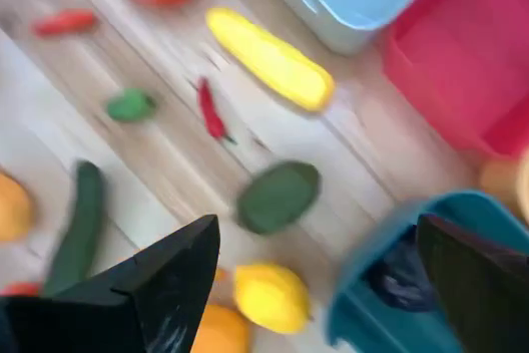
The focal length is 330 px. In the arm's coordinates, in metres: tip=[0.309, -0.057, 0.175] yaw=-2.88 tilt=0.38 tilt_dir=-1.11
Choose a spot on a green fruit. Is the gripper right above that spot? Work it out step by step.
Green fruit: at (279, 197)
Going straight down, the gripper lands at: (317, 201)
Gap right in the image ≈ -0.029 m
Gap up in the image ≈ 0.004 m
Image right, in the arm's axes = (cos(yaw), sin(yaw)) = (cos(-2.88), sin(-2.88)) = (-0.966, -0.259)
Image up, in the arm's axes = (-sin(yaw), cos(yaw)) = (0.259, -0.966)
Move = gap right · image right + gap up · image up = -0.029 · (-0.966, -0.259) + 0.004 · (0.259, -0.966) = (0.029, 0.004) m
New position = tip + move = (0.309, -0.057) + (0.029, 0.004) = (0.338, -0.053) m
Distance to move = √(0.029² + 0.004²) = 0.029 m
Lined up (within 0.02 m)? 0.029 ≥ 0.02, so no
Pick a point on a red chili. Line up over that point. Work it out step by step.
Red chili: at (216, 127)
Going straight down, the gripper lands at: (317, 201)
Gap right in the image ≈ -0.085 m
Gap up in the image ≈ 0.061 m
Image right, in the arm's axes = (cos(yaw), sin(yaw)) = (cos(-2.88), sin(-2.88)) = (-0.966, -0.259)
Image up, in the arm's axes = (-sin(yaw), cos(yaw)) = (0.259, -0.966)
Move = gap right · image right + gap up · image up = -0.085 · (-0.966, -0.259) + 0.061 · (0.259, -0.966) = (0.098, -0.037) m
New position = tip + move = (0.309, -0.057) + (0.098, -0.037) = (0.407, -0.094) m
Distance to move = √(0.098² + (-0.037)²) = 0.105 m
Lined up to begin with (within 0.02 m)? 0.105 ≥ 0.02, so no
